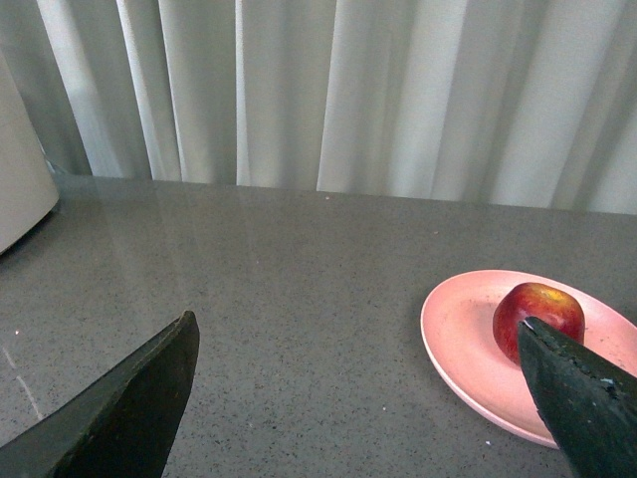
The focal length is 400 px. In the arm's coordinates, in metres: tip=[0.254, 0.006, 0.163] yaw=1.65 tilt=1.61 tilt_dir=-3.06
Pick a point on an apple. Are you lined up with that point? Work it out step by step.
Apple: pixel (535, 299)
Going straight down, the gripper lands: below the image
Offset right in the image ≈ 0.201 m
Offset up in the image ≈ 0.223 m
Image right, in the arm's axes = (cos(yaw), sin(yaw)) = (cos(1.65), sin(1.65)) = (-0.079, 0.997)
Image up, in the arm's axes = (-sin(yaw), cos(yaw)) = (-0.997, -0.079)
Move = offset right × image right + offset up × image up = 0.201 × (-0.079, 0.997) + 0.223 × (-0.997, -0.079) = (-0.238, 0.183) m
Target = tip + move = (0.254, 0.006) + (-0.238, 0.183) = (0.016, 0.189) m
Distance to move = √((-0.238)² + 0.183²) = 0.300 m
Lined up (within 0.02 m)? 0.300 ≥ 0.02, so no
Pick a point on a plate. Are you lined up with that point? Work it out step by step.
Plate: pixel (456, 316)
Going straight down, the gripper lands: below the image
Offset right in the image ≈ 0.156 m
Offset up in the image ≈ 0.279 m
Image right, in the arm's axes = (cos(yaw), sin(yaw)) = (cos(1.65), sin(1.65)) = (-0.079, 0.997)
Image up, in the arm's axes = (-sin(yaw), cos(yaw)) = (-0.997, -0.079)
Move = offset right × image right + offset up × image up = 0.156 × (-0.079, 0.997) + 0.279 × (-0.997, -0.079) = (-0.290, 0.133) m
Target = tip + move = (0.254, 0.006) + (-0.290, 0.133) = (-0.036, 0.139) m
Distance to move = √((-0.290)² + 0.133²) = 0.319 m
Lined up (within 0.02 m)? 0.319 ≥ 0.02, so no
